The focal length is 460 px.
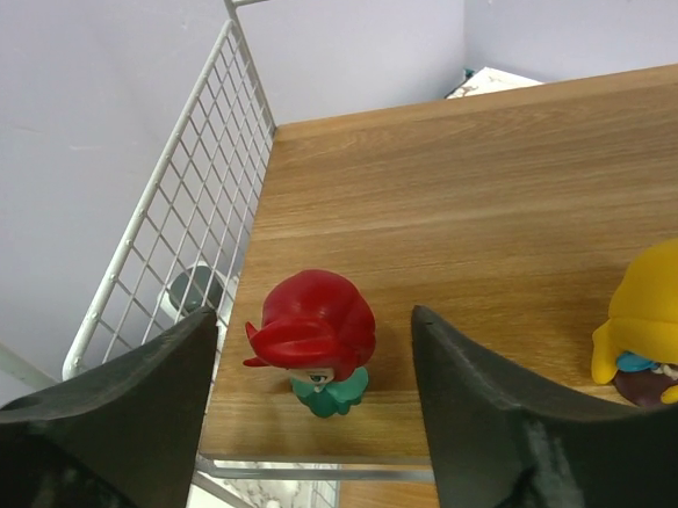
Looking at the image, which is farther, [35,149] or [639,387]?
[35,149]

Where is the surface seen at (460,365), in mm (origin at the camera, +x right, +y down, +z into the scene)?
(25, 23, 94)

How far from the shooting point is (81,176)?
395 mm

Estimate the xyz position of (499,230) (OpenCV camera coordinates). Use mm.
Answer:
(66, -10, 189)

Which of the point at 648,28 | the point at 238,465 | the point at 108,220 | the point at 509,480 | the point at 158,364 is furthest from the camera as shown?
the point at 648,28

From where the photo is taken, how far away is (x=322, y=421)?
15.5 centimetres

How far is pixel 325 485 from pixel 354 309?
0.30 meters

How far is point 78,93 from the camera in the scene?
364mm

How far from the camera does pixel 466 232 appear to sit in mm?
192

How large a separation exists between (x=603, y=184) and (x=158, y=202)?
1.297 ft

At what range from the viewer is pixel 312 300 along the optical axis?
128 millimetres

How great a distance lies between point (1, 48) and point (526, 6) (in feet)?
1.95

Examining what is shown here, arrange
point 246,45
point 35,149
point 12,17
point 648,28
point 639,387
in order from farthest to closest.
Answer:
point 648,28
point 35,149
point 12,17
point 246,45
point 639,387

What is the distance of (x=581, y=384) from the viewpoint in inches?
5.67

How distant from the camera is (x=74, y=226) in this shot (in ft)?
1.35

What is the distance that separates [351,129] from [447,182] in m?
0.07

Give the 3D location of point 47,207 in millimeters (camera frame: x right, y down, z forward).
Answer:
(-252, -41, 386)

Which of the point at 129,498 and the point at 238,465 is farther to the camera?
the point at 238,465

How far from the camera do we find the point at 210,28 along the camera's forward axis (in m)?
0.42

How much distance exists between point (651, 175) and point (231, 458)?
20.0 cm

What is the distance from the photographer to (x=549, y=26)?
0.60 metres

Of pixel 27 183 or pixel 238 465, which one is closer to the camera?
pixel 238 465

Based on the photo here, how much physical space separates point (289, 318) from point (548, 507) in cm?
7.8
